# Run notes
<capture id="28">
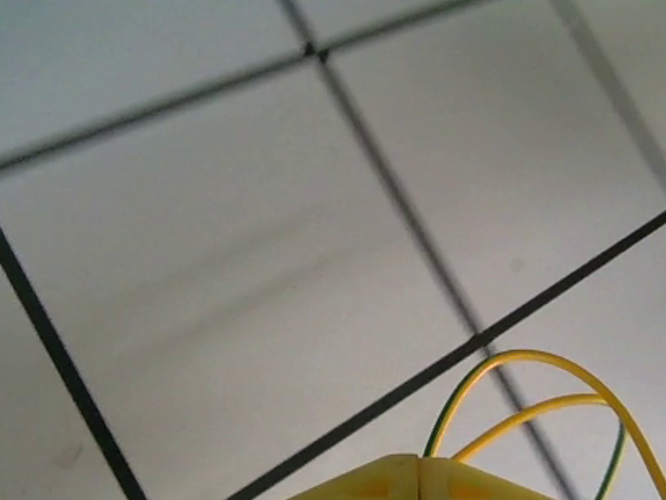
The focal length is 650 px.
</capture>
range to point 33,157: 17 centimetres
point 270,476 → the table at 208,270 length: 6 centimetres
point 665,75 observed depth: 24 centimetres
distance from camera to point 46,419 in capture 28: 16 centimetres
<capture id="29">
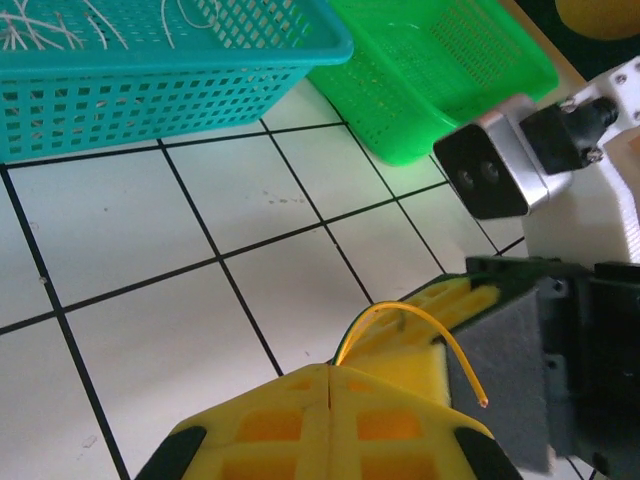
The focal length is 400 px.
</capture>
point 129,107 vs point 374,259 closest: point 129,107
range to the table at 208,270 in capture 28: 17 centimetres
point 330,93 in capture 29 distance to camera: 41 centimetres
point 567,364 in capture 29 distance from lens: 13 centimetres
